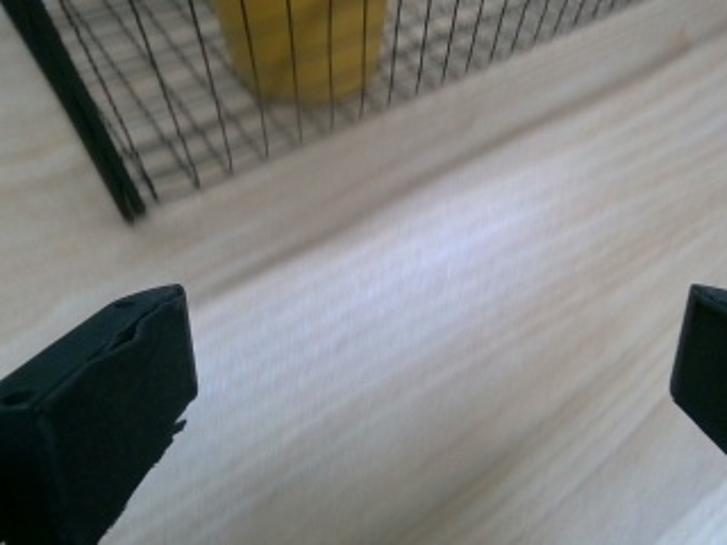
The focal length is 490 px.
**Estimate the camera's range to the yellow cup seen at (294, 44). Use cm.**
16.9

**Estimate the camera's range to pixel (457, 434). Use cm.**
13.1

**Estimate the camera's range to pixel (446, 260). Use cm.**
16.0

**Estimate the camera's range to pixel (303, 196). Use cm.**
17.1

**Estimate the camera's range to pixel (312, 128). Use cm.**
18.7

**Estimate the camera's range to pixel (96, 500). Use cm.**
6.4

